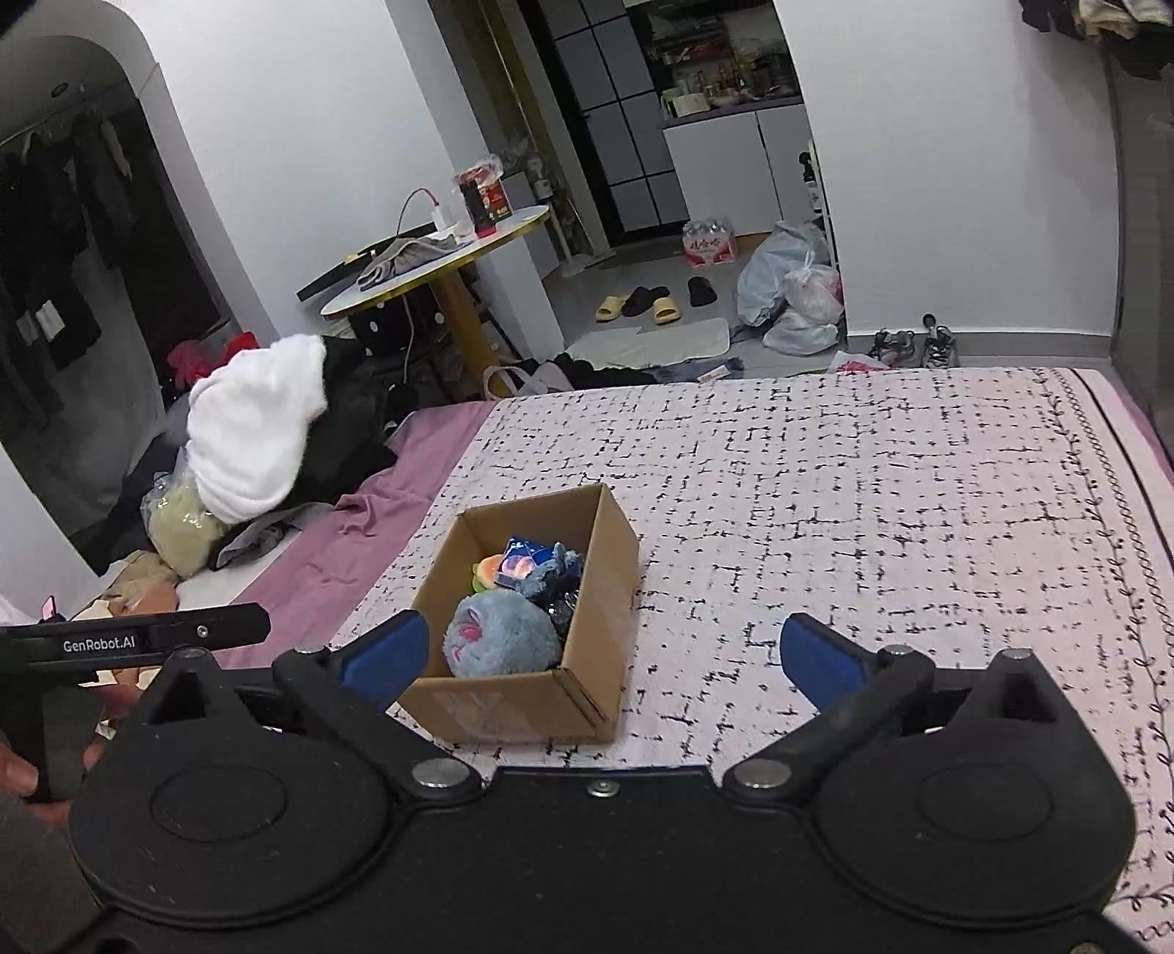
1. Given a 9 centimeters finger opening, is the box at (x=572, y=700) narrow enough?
no
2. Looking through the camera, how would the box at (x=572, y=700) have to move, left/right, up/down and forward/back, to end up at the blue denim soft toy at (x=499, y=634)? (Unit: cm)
left by 5.6 centimeters, up by 2.8 centimeters, forward by 5.5 centimeters
